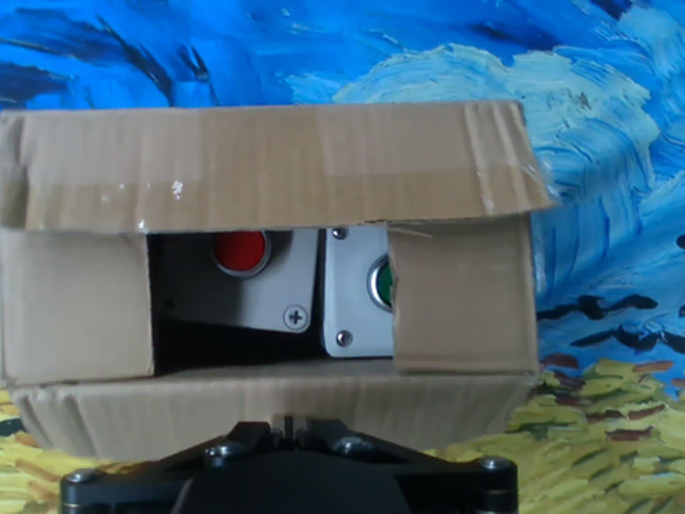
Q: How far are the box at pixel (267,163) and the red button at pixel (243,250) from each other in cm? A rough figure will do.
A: About 6 centimetres.
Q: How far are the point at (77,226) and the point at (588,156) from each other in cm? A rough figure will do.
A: About 31 centimetres.
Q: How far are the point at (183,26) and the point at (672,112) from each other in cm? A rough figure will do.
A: About 31 centimetres.
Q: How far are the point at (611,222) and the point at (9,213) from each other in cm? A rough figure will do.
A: About 34 centimetres.
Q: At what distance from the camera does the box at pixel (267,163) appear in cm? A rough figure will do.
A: About 24 centimetres.
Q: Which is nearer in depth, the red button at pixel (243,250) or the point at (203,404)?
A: The point at (203,404).
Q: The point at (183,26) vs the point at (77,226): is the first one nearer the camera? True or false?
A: False.
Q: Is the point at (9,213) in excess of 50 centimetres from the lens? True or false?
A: False.
